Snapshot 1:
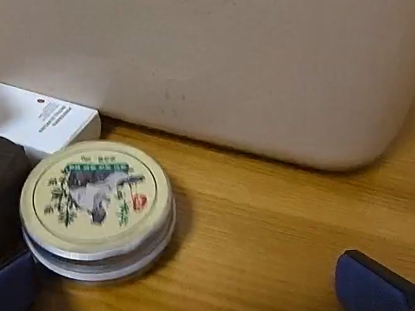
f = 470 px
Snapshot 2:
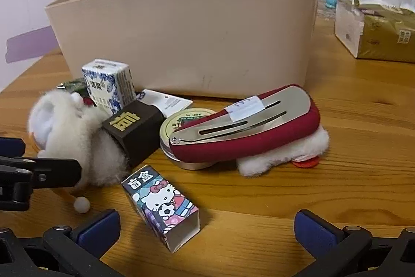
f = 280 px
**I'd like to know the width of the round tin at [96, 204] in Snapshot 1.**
It measures about 5.1cm.

